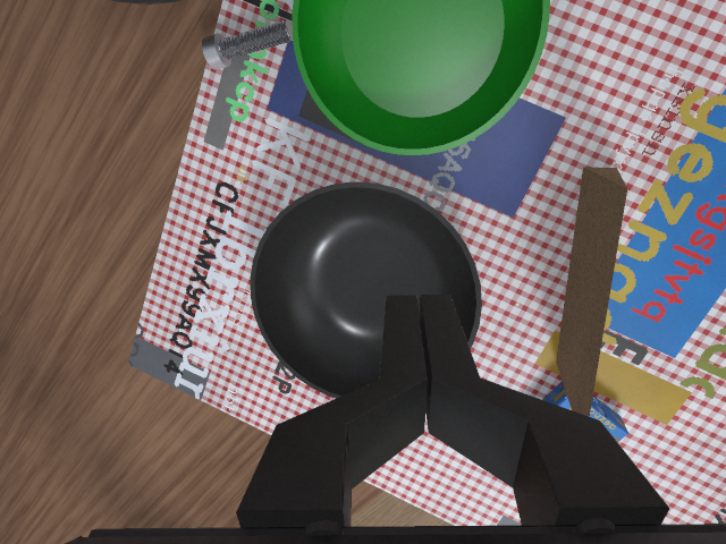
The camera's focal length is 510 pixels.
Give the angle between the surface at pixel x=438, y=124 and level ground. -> 48 degrees
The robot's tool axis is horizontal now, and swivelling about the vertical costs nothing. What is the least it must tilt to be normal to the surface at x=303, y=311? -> 48 degrees
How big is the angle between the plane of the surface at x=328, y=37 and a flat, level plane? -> 49 degrees
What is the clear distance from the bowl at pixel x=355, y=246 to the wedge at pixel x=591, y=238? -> 2.0 in
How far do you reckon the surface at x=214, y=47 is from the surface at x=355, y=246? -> 5.6 in
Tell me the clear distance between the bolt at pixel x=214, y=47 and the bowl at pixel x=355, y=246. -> 3.4 in
